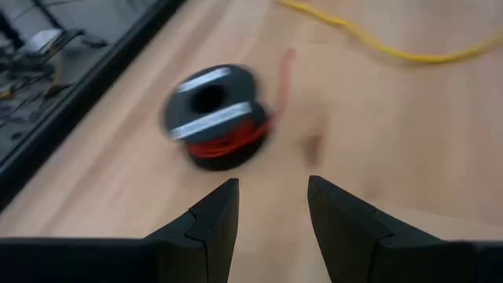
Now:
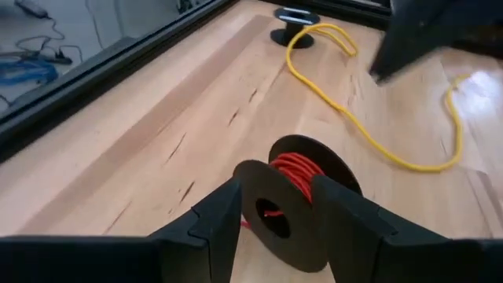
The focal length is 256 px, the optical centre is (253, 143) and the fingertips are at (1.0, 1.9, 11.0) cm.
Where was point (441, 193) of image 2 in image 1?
[480, 81]
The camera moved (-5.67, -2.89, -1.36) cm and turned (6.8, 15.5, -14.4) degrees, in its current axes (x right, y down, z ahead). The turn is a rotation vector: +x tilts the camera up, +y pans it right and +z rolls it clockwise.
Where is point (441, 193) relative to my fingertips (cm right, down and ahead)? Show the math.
Same point in image 1: (480, 81)
Lens distortion: small
Corrected for the turn = (480, 81) rotated by (-6.8, -15.5, 14.4) degrees = (380, 160)
Parallax in x = 380 - 441 = -61 px
Pixels from centre = 380 - 253 = 127 px
Depth = (focal length * move right - pixels from centre * move ahead) / parallax = (256 * (-5.67) - 127 * (-1.36)) / (-61) = (-1451.52 - (-172.72)) / (-61) = -1278.8 / (-61) = 21.0 cm
Right of the camera: about 15.7 cm
Down from the camera: about 4.2 cm
From the fingertips = (right, down, depth) - fingertips = (15.7, 4.2, 21.0) - (1.0, 1.9, 11.0) = (14.7, 2.3, 10.0) cm
Between the fingers? no
